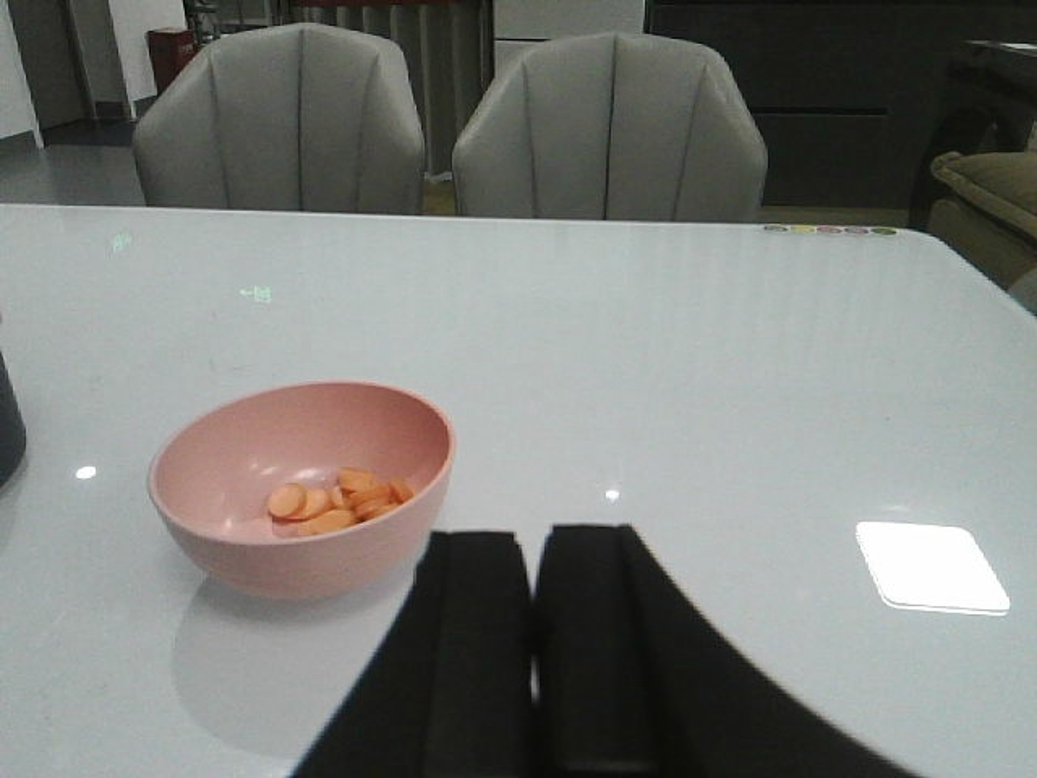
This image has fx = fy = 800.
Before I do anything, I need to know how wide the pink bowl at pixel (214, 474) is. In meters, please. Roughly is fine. about 0.12 meters
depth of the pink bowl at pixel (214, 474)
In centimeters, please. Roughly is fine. about 39 centimeters
